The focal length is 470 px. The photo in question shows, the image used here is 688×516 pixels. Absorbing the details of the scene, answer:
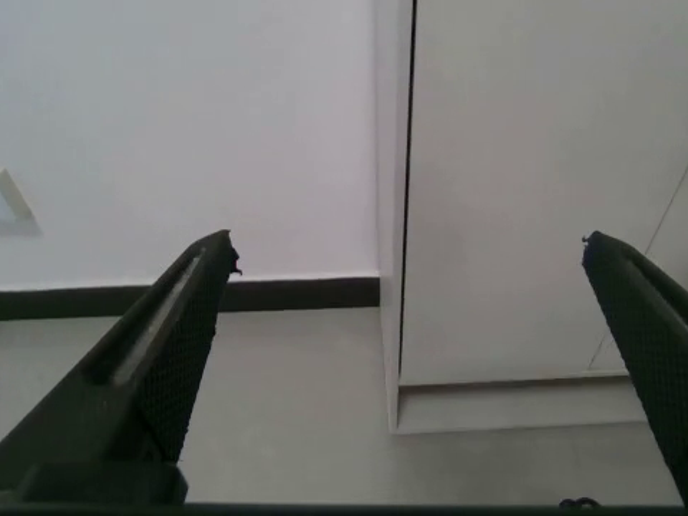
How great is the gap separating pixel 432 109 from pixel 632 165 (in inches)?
7.77

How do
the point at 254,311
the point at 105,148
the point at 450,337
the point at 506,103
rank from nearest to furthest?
1. the point at 506,103
2. the point at 450,337
3. the point at 105,148
4. the point at 254,311

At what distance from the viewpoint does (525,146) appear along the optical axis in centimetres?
38.9

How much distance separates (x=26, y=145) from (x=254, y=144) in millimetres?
323

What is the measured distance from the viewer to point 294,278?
0.833 meters

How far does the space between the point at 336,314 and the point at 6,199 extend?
1.770 feet

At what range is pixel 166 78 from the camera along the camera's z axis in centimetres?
63.2

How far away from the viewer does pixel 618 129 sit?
0.381 m

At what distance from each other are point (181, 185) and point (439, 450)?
555mm

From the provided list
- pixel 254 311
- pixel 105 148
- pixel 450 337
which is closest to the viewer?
pixel 450 337

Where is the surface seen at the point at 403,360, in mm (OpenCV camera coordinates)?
(73, 126, 568)

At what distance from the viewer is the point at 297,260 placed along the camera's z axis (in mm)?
814

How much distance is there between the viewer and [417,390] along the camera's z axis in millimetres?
728

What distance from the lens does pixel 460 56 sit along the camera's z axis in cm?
34.1

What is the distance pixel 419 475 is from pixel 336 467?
0.119m

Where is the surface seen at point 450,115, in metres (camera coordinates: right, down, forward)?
(0.085, -0.114, 0.369)

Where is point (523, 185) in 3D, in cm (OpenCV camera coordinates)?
(16.3, -6.6, 41.4)

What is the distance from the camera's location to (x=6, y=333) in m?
0.877

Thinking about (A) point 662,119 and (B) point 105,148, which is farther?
(B) point 105,148

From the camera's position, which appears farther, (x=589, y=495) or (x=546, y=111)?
(x=589, y=495)

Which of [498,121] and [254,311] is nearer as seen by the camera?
[498,121]

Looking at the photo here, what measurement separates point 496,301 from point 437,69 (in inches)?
10.63

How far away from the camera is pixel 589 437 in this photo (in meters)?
0.677
